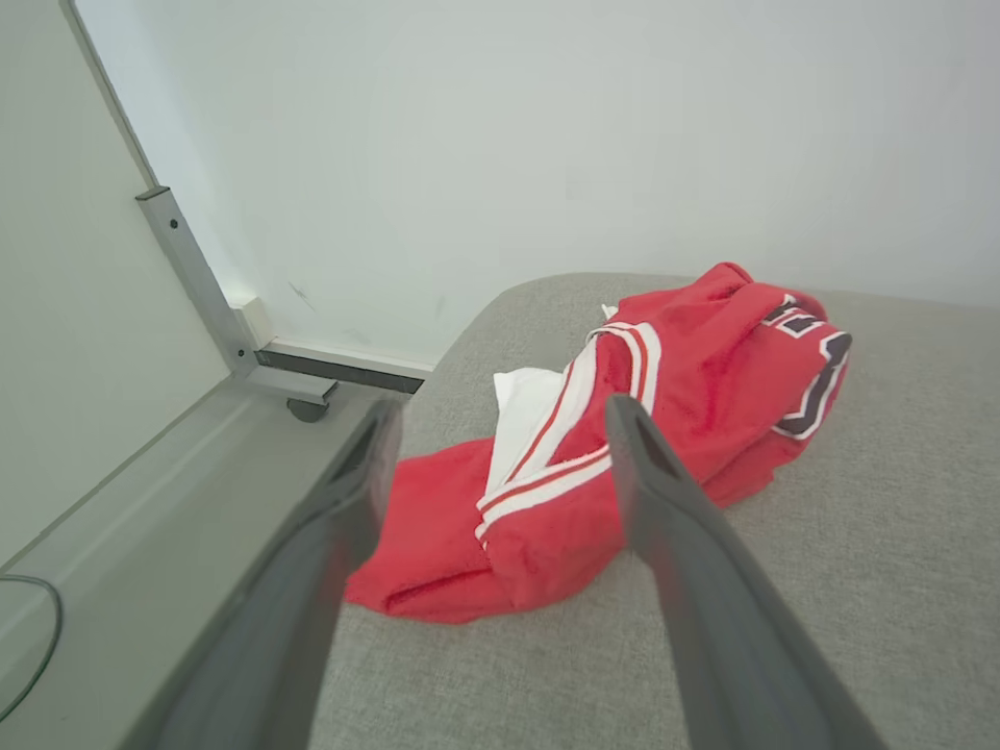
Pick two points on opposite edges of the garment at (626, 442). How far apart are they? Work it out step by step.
True span ~ 23.0 cm
Endpoints: (391, 614), (817, 303)
Span in pixels = sqrt((817 - 391)**2 + (614 - 303)**2) = 527 px
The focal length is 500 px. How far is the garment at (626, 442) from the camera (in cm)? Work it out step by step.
Depth = focal length * true span / span in pixels = 500 * 23.0 / 527 = 21.8 cm
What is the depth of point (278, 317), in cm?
87.7
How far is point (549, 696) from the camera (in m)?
0.183
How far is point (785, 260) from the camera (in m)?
0.520
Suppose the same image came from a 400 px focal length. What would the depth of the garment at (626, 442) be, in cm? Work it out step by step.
Depth = focal length * true span / span in pixels = 400 * 23.0 / 527 = 17.5 cm
